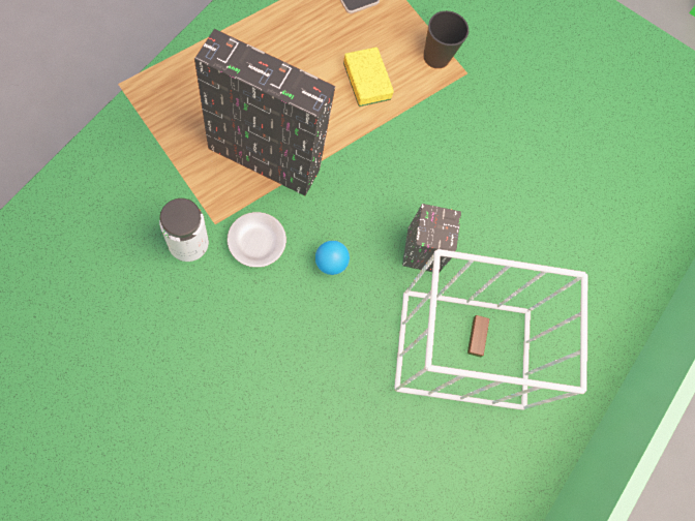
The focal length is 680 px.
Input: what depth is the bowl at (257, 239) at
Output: Looks like 1.148 metres.
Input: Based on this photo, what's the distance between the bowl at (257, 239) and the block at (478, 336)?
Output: I get 0.403 metres.
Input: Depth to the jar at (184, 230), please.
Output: About 1.011 metres from the camera.
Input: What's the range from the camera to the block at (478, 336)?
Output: Somewhere near 1.128 metres.
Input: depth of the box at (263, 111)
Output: It's roughly 0.982 metres from the lens.
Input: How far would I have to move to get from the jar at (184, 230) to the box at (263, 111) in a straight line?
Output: Best guess: 0.212 metres.
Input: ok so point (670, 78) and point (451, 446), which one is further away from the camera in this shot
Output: Point (670, 78) is the farther one.
